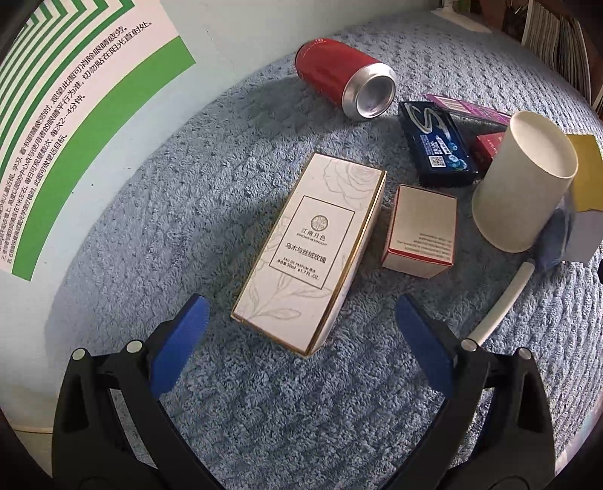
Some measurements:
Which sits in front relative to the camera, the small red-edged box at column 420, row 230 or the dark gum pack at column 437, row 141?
the small red-edged box
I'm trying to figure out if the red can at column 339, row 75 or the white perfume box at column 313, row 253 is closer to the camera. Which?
the white perfume box
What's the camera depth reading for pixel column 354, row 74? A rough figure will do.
15 centimetres
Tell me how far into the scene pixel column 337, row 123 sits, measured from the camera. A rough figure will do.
21 centimetres
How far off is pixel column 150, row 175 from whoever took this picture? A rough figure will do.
25 centimetres
